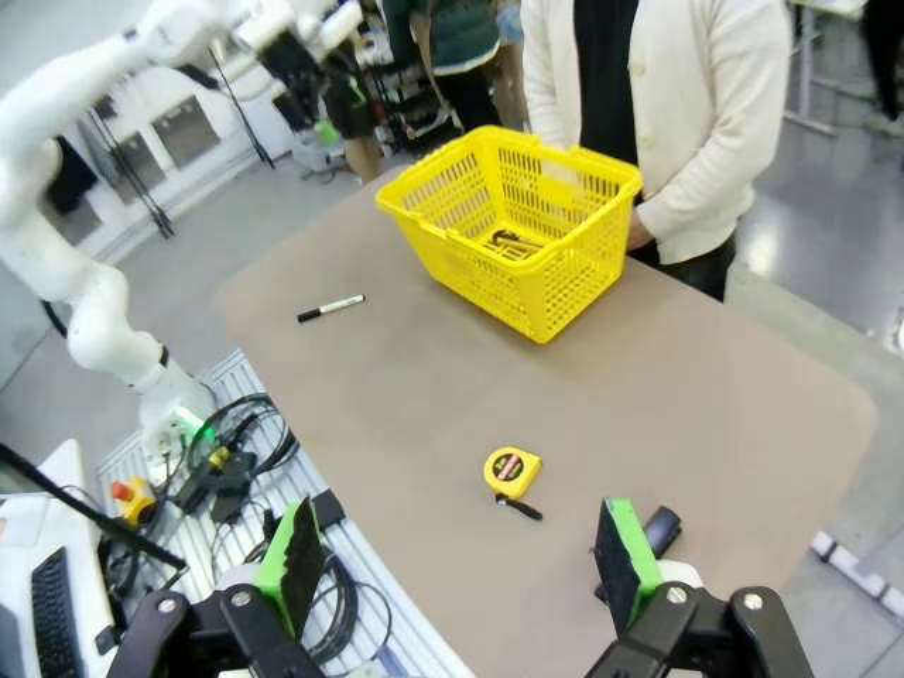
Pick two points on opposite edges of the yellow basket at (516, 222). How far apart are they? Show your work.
Actual size: about 27.5 cm
Edges: (461, 295), (552, 150)
Apparent size = sqrt((552 - 461)^2 + (295 - 150)^2) = 171 px
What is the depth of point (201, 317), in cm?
275.2
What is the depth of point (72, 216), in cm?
329.7
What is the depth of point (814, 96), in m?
2.687
